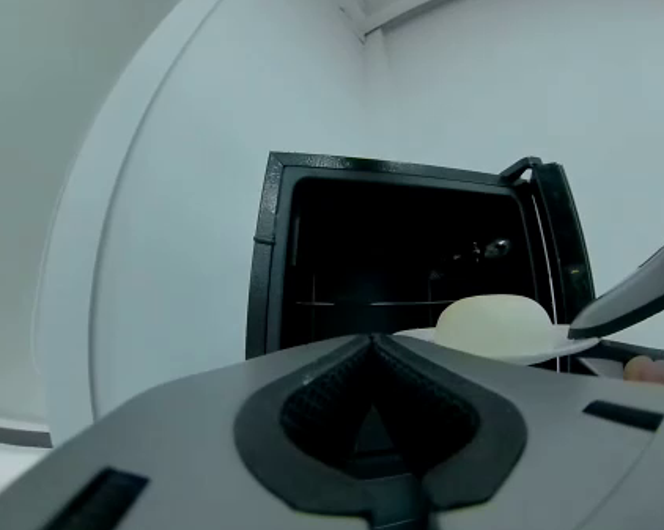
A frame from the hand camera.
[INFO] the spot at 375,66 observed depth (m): 1.205
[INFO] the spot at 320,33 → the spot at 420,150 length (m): 0.796
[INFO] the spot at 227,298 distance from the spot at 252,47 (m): 0.796
